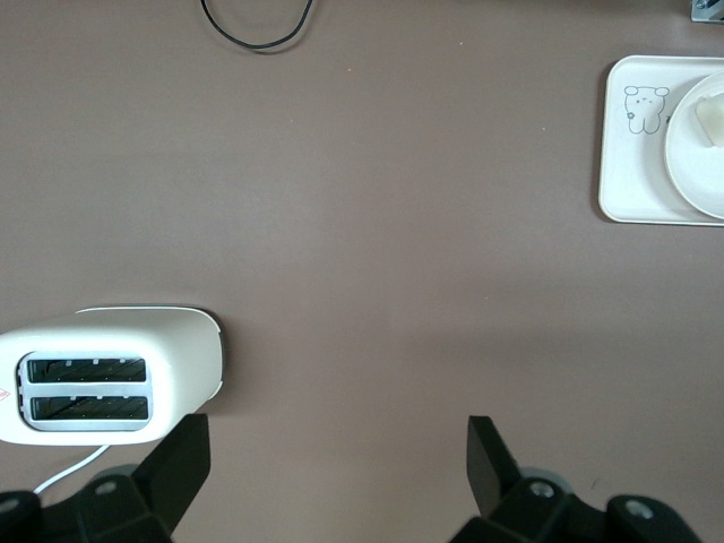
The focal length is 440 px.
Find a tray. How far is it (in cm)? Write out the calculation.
Location: (634, 170)
Edges: (660, 223), (665, 57)
Size in pixels = √((665 − 660)² + (223 − 57)²) = 166 px
Physical size ≈ 22.3 cm
Distance from the camera = focal length × physical size / size in pixels = 440 × 22.3 / 166 = 59.1 cm
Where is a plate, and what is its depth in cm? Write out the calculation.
Location: (704, 170)
Edges: (694, 86), (694, 206)
Size in pixels = 206 − 86 = 120 px
Physical size ≈ 15.9 cm
Distance from the camera = focal length × physical size / size in pixels = 440 × 15.9 / 120 = 58.3 cm
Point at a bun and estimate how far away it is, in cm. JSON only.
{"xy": [707, 113], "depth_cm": 58.5}
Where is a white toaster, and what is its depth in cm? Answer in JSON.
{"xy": [102, 373], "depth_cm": 50.0}
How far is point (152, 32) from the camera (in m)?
0.594
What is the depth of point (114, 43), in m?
0.595
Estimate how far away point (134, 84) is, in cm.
59.8
